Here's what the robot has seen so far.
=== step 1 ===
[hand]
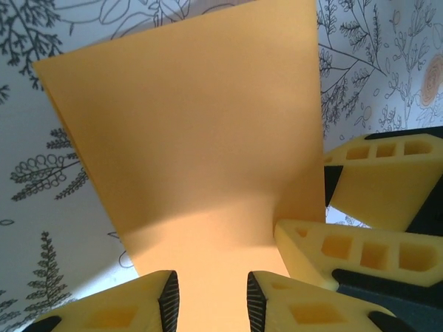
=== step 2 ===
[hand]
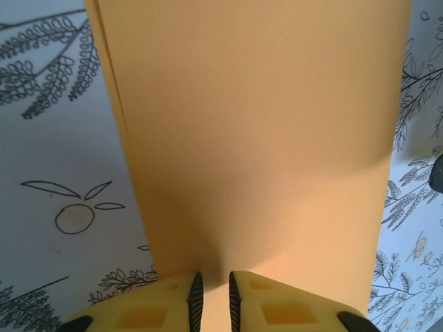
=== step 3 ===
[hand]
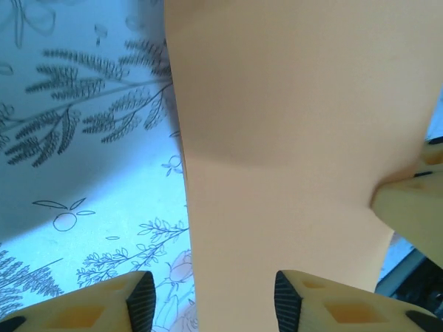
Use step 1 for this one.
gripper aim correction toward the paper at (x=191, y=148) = left by 0.8 cm / up by 3.7 cm
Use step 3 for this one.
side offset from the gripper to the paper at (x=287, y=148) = right by 3.2 cm
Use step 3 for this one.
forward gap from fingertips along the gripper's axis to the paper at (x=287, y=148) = 4.7 cm
